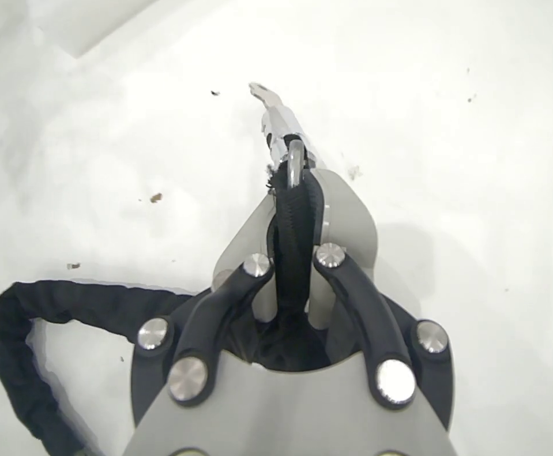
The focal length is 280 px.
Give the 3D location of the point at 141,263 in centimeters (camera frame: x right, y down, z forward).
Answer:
(-9.0, 2.3, 19.6)

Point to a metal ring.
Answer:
[294, 164]

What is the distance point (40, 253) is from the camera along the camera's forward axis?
0.741 ft

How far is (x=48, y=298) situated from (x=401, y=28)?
287 mm

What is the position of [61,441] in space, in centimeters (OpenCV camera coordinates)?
(-12.5, 12.4, 17.5)

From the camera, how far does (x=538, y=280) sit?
4.91 inches

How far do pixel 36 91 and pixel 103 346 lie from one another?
24.4cm

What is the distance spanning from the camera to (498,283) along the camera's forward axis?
13.1cm

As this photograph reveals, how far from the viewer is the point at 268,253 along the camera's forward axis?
0.313 feet

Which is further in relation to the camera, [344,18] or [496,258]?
[344,18]

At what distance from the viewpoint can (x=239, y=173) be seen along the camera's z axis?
7.21 inches

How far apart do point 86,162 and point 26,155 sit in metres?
0.075

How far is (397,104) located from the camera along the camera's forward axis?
0.511 feet

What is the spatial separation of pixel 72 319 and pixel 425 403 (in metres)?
0.218

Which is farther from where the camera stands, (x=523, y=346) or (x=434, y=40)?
(x=434, y=40)

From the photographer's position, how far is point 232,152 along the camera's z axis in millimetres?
186

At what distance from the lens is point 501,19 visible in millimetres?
139
